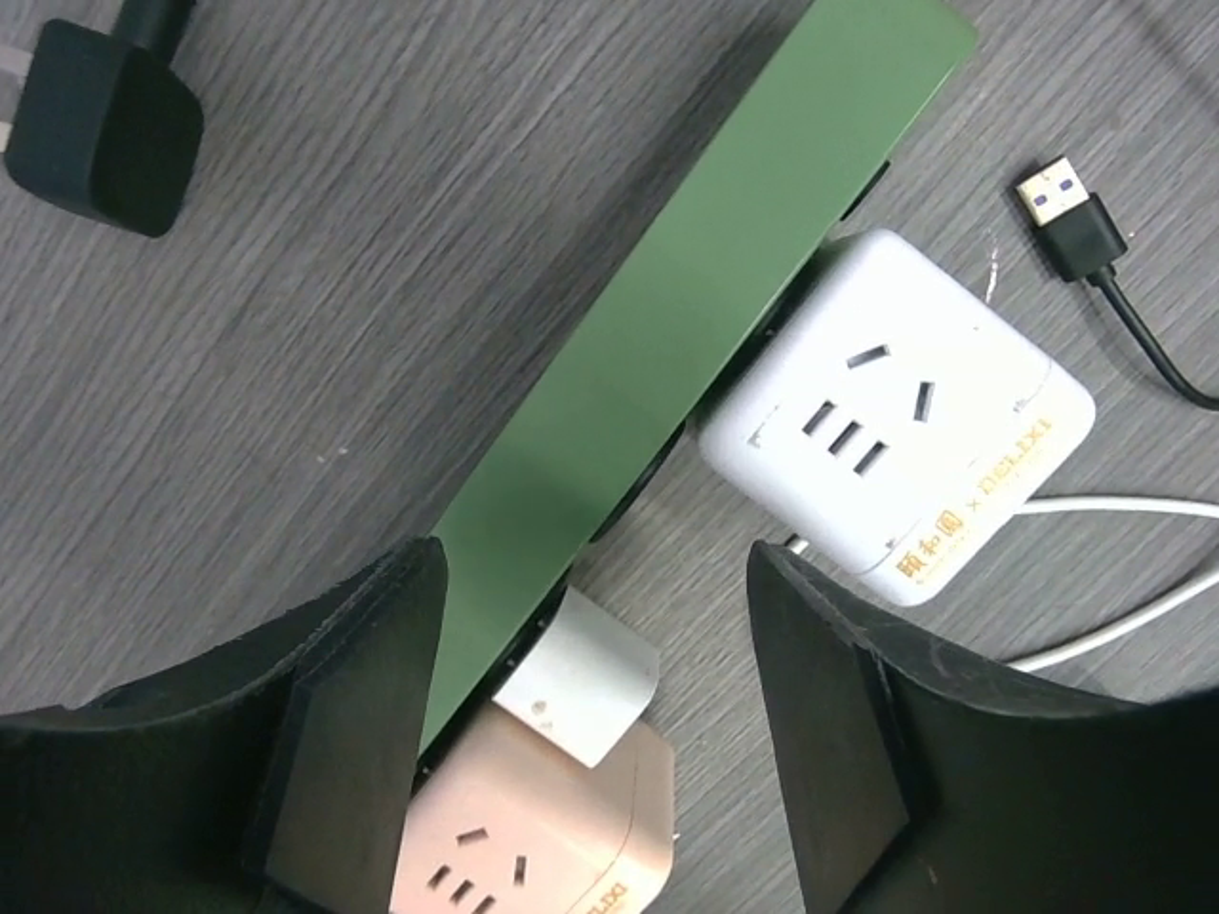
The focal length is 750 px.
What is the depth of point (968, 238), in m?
0.19
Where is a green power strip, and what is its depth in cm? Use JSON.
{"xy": [861, 65], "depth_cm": 13.2}
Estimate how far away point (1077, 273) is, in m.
0.18
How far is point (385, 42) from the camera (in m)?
0.17
